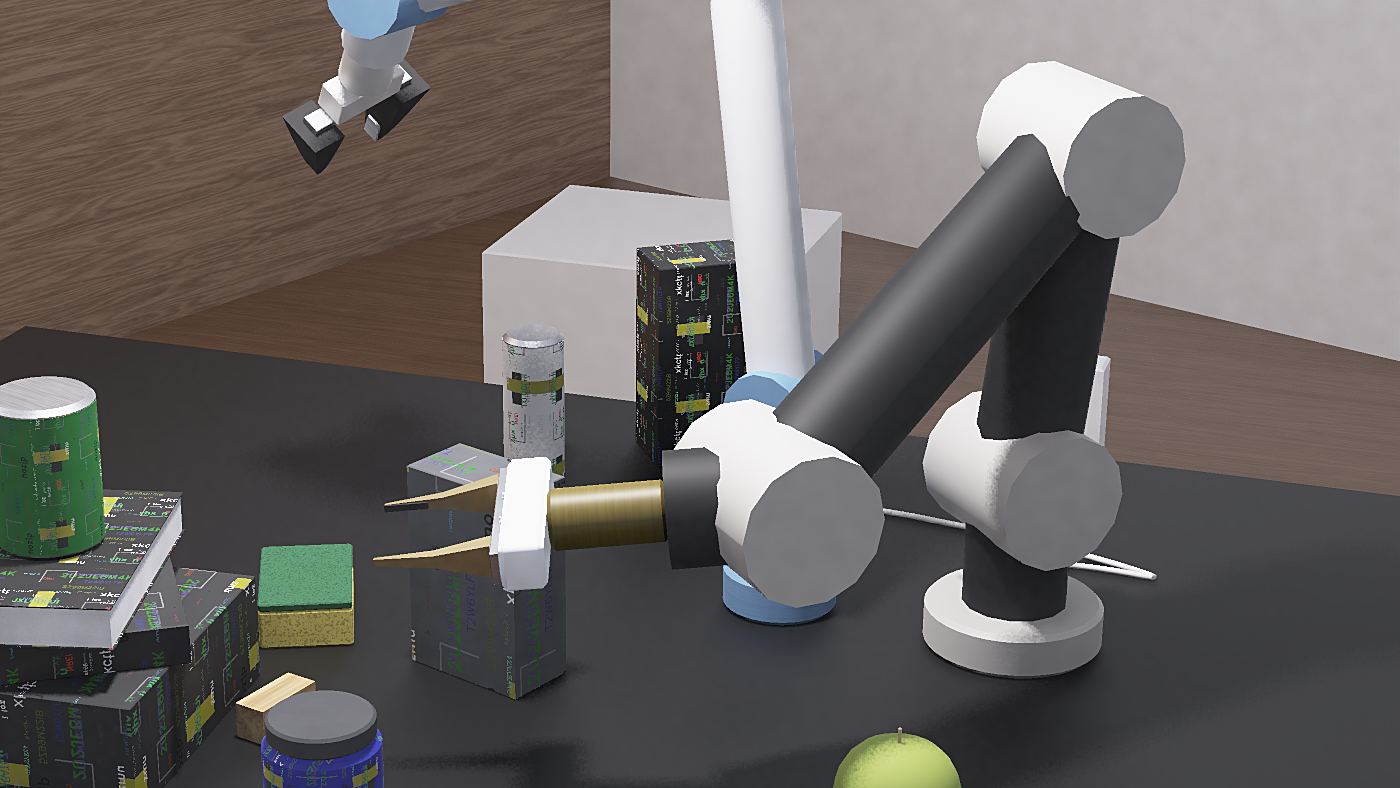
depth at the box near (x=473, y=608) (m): 1.93
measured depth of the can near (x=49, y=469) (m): 1.79
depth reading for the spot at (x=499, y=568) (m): 1.70
